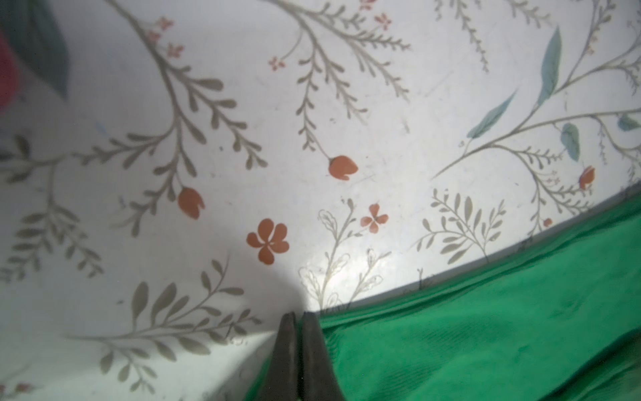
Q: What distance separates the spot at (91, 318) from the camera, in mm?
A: Along the camera's viewing axis, the spot at (91, 318) is 77 mm out.
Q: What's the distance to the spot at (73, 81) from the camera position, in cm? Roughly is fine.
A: The distance between the lens and the spot at (73, 81) is 6 cm.
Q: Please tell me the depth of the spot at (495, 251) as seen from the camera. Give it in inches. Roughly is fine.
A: The distance from the camera to the spot at (495, 251) is 4 in.
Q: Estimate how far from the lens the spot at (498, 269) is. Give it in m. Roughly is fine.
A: Relative to the camera, the spot at (498, 269) sits at a depth of 0.11 m.
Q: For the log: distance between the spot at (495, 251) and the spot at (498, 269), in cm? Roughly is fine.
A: The actual distance between the spot at (495, 251) and the spot at (498, 269) is close to 1 cm.
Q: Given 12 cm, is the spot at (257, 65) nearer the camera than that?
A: yes
